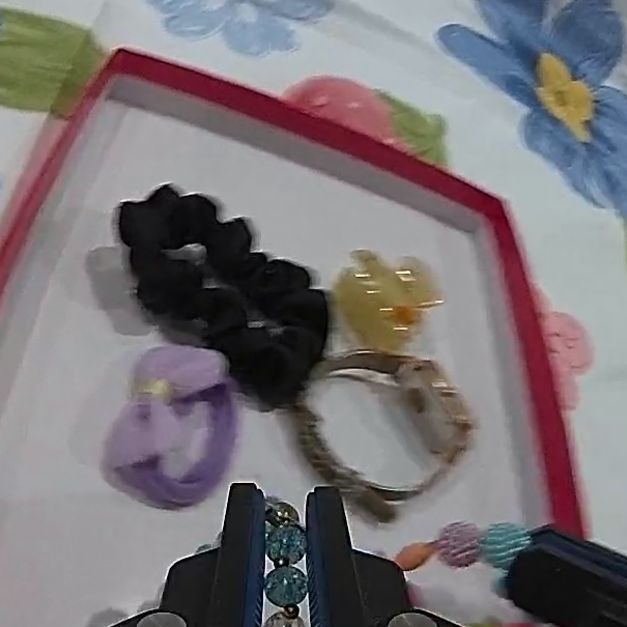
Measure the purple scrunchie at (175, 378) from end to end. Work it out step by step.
Actual span ≈ 5.0 cm
Edge pixels: (148, 501), (208, 349)
Span in the image = sqrt((208 - 148)^2 + (501 - 349)^2) = 163 px
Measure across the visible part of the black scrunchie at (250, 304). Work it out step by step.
Actual span ≈ 8.6 cm
Edge pixels: (120, 204), (316, 362)
Span in the image = sqrt((316 - 120)^2 + (362 - 204)^2) = 252 px
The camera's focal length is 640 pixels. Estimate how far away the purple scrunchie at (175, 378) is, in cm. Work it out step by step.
Distance = focal length * actual span / span in the image = 640 * 5.0 / 163 = 19.6 cm
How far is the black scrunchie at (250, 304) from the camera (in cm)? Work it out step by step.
Distance = focal length * actual span / span in the image = 640 * 8.6 / 252 = 21.8 cm
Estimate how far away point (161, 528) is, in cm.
17.7
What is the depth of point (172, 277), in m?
0.205
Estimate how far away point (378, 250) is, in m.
0.286
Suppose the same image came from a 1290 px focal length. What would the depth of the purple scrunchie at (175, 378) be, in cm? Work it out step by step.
Distance = focal length * actual span / span in the image = 1290 * 5.0 / 163 = 39.6 cm
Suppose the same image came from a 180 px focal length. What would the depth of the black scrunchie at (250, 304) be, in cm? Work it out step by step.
Distance = focal length * actual span / span in the image = 180 * 8.6 / 252 = 6.1 cm
